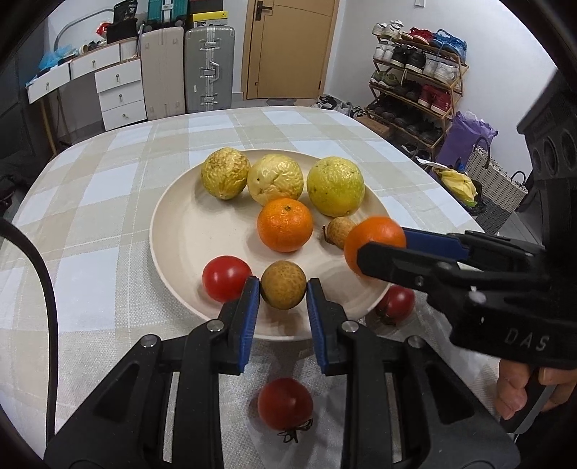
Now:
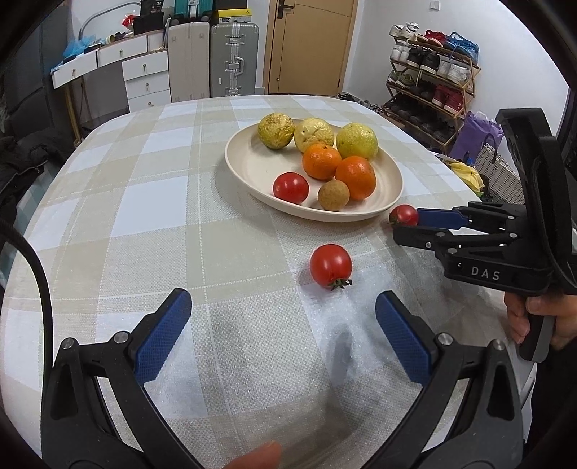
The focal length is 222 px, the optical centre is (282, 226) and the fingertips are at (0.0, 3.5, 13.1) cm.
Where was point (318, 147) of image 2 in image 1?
[277, 206]
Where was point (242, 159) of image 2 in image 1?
[180, 220]
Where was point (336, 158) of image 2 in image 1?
[302, 221]
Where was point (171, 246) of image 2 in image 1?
[100, 357]
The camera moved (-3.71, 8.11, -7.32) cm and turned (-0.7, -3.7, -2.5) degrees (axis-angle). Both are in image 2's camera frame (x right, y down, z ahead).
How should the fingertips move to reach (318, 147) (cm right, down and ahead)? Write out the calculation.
In image 1: (277, 206)
Lens distortion: too large to triangulate
Estimated depth ≈ 26.9 cm
Right of the camera ≈ 4.5 cm
Down from the camera ≈ -10.1 cm
From the fingertips = (right, down, depth) − fingertips = (4.5, -10.1, 26.9) − (0.0, 3.5, 13.1) = (4.5, -13.6, 13.8) cm
Would the fingertips close on that exact spot? no
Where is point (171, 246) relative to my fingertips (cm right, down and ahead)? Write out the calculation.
In image 1: (100, 357)
Lens distortion: too large to triangulate
Estimated depth ≈ 19.8 cm
Right of the camera ≈ -10.9 cm
Down from the camera ≈ 2.0 cm
From the fingertips = (right, down, depth) − fingertips = (-10.9, 2.0, 19.8) − (0.0, 3.5, 13.1) = (-10.9, -1.5, 6.7) cm
Would the fingertips close on that exact spot? no
